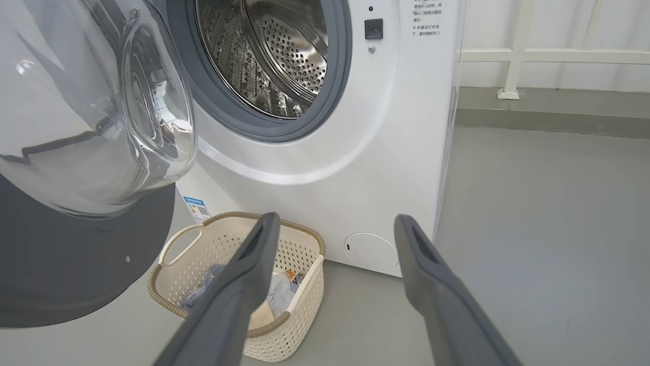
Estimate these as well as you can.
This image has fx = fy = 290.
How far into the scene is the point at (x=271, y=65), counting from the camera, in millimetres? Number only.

676

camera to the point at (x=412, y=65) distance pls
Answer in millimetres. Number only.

328

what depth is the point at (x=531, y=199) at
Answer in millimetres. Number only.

720

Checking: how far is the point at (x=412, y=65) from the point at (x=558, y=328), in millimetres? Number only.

484

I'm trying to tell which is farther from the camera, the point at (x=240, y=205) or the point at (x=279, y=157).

point at (x=240, y=205)

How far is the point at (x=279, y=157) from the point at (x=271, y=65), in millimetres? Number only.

278

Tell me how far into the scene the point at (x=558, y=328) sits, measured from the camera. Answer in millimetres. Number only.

466

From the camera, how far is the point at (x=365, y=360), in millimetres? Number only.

470

